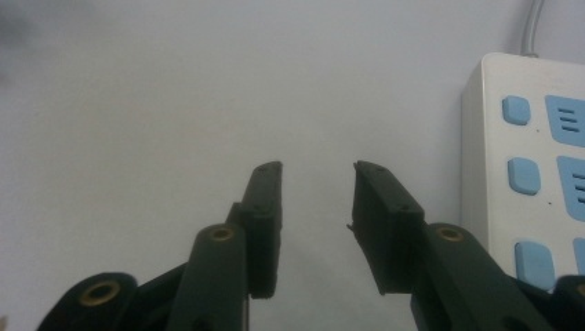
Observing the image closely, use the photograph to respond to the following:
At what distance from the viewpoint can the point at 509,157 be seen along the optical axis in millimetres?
142

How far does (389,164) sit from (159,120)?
0.150 meters

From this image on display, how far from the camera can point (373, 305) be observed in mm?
138

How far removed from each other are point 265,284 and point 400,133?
144 millimetres

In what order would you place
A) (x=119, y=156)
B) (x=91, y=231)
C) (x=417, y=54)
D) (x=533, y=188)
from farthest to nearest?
(x=417, y=54) → (x=119, y=156) → (x=91, y=231) → (x=533, y=188)

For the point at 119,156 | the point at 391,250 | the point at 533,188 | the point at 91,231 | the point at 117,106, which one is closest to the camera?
the point at 391,250

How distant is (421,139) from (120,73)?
21.8 cm

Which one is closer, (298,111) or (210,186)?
(210,186)

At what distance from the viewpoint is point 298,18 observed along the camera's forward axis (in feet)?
0.834

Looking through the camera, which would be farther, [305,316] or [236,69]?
[236,69]

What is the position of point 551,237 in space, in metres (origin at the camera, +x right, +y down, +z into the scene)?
(0.106, 0.030, 0.121)

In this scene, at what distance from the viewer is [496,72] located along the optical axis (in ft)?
0.573

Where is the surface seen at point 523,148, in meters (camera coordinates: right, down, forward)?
(0.113, -0.008, 0.145)

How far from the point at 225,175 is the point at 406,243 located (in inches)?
4.81

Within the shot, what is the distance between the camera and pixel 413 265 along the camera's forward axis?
0.244 feet

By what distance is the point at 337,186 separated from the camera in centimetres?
17.0

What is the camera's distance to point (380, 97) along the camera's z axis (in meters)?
0.204

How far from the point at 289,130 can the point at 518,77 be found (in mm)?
136

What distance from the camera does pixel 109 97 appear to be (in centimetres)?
21.1

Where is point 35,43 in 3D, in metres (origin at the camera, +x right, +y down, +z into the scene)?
(-0.212, -0.101, 0.246)

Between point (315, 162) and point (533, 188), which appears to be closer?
point (533, 188)

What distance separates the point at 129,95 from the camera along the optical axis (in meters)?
0.211

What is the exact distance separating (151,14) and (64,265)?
21.6 cm
